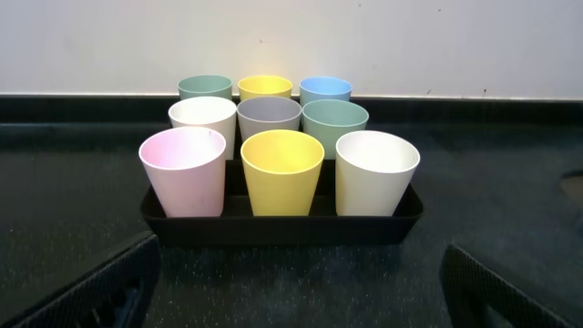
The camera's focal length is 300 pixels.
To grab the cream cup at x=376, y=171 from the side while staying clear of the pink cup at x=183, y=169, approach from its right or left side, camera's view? right
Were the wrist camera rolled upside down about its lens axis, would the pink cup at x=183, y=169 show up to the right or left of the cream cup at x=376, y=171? right
